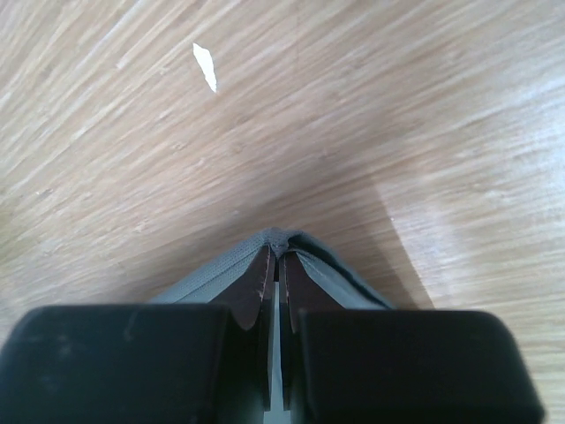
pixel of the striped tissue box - not in view
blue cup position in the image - can't see any blue cup
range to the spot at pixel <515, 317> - 185 millimeters
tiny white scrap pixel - <204, 66>
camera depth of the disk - not in the image
